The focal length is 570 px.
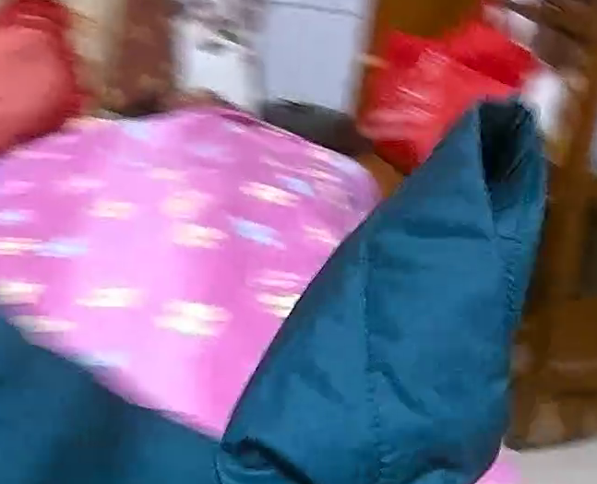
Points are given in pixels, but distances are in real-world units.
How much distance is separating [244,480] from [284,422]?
12 mm

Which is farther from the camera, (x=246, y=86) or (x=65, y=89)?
(x=246, y=86)

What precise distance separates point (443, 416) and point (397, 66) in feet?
3.704

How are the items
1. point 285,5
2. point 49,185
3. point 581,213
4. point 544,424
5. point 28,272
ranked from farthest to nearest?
point 285,5
point 544,424
point 581,213
point 49,185
point 28,272

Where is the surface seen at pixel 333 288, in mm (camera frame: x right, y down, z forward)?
(6, 8, 99)

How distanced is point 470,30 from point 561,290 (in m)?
0.494

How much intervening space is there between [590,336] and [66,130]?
37.78 inches

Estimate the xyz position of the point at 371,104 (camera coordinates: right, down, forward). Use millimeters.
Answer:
(150, -293, 1172)

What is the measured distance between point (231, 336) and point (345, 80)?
0.886 meters

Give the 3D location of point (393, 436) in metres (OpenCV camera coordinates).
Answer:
(0.015, 0.031, 0.086)

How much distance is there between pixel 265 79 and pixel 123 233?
0.678 metres

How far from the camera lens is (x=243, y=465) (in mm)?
90

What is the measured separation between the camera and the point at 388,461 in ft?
0.280

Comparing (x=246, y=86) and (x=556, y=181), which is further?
(x=246, y=86)

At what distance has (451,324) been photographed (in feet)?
0.300

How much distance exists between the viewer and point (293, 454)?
0.086 m

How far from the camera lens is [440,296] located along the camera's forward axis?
9.3 cm

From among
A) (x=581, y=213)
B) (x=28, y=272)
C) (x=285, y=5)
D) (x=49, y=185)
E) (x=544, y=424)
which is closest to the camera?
(x=28, y=272)

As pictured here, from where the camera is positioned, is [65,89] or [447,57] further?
[447,57]

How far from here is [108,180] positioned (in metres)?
0.661

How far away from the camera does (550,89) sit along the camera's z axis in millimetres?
924

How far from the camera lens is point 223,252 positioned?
1.646ft

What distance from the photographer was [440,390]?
89 millimetres
